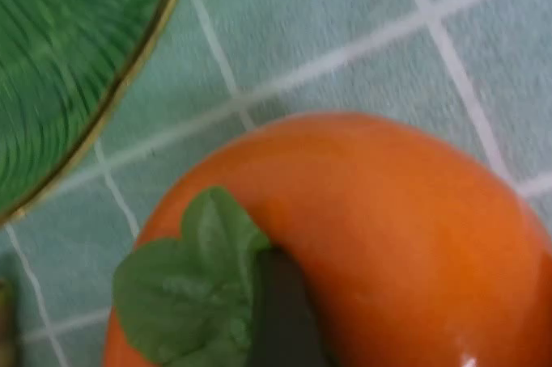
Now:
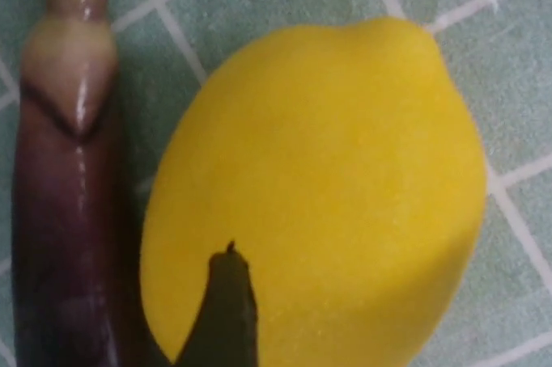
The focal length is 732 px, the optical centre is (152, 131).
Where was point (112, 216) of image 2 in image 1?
out of view
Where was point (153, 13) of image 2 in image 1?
[46, 340]
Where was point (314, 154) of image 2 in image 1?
out of view
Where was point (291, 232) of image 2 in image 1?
out of view
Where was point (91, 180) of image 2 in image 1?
out of view
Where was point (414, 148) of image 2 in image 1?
out of view
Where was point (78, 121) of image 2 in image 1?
out of view
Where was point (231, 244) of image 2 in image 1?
out of view
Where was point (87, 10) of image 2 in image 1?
out of view
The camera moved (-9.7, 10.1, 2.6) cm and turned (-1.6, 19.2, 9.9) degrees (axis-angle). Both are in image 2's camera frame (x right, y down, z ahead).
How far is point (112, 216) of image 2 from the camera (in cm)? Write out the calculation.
Match in image 1: out of view, so can't triangulate
Depth by eye ≈ 17.7 cm
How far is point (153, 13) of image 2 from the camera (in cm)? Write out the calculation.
Match in image 1: (46, 340)
Lens distortion: small
With the camera's turn undone = (46, 340) rotated by (1.6, -19.2, -9.9) degrees = (-183, 378)
Parallax in y = 378 − 13 = 365 px
Pixels from centre = 378 − 131 = 247 px
Depth = (focal length × move down − pixels from centre × move ahead) ÷ parallax = (732 × 10.1 − 247 × 2.6) ÷ 365 = (7393.2 − 642.2) ÷ 365 = 6751 ÷ 365 = 18.5 cm
